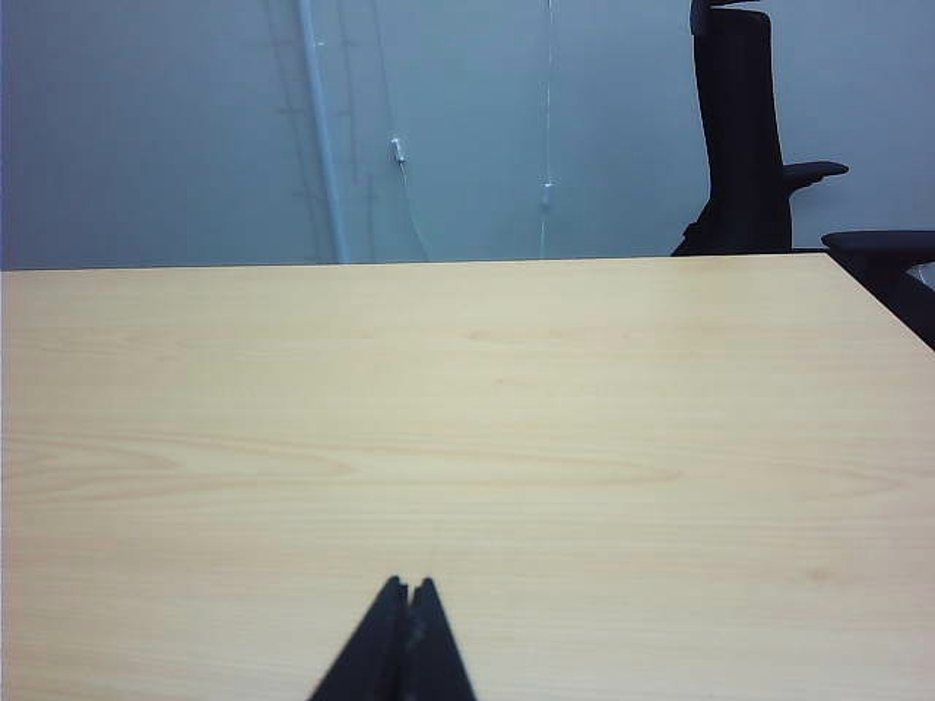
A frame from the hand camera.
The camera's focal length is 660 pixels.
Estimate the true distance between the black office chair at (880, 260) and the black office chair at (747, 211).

Around 243 mm

